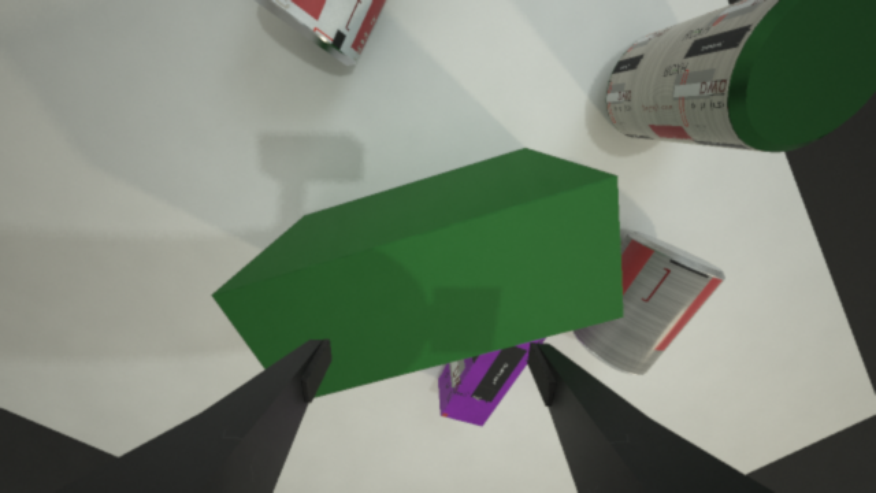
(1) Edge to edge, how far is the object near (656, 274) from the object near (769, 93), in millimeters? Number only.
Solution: 75
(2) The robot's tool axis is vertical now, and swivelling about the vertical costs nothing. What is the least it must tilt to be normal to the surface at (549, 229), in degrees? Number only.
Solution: 0
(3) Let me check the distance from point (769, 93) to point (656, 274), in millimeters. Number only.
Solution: 133
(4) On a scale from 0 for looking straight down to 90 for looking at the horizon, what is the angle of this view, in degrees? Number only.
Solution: 24
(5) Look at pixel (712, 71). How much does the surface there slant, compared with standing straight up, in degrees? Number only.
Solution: 0
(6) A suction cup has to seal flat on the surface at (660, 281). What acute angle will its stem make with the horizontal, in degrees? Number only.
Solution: 49
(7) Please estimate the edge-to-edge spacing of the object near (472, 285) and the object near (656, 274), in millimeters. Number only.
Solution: 62
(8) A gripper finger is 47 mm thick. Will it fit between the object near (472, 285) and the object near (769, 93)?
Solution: Yes.
